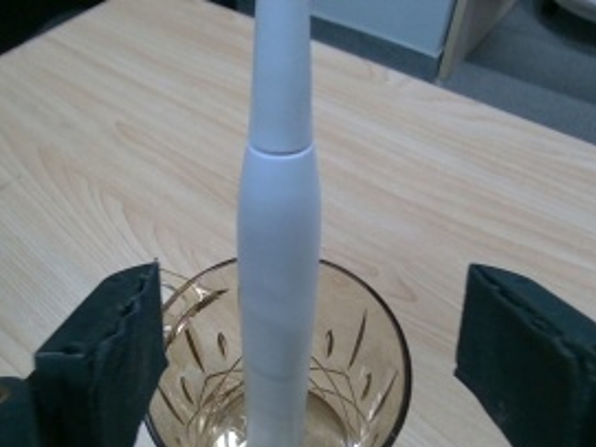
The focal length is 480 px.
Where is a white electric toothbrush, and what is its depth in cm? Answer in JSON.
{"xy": [280, 192], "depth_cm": 11.7}
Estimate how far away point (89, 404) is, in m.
0.066
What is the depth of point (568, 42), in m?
1.501
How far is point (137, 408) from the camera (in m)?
0.083
